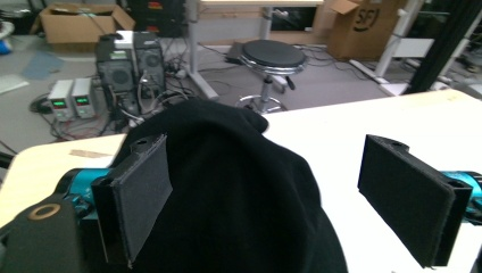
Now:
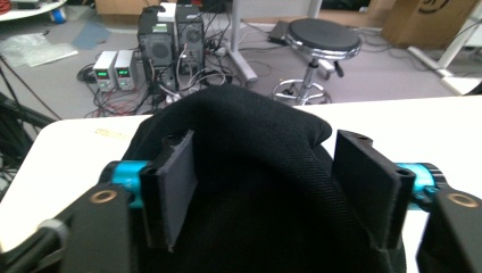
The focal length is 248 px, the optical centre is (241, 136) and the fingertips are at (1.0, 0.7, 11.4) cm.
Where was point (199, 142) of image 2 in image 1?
[172, 147]
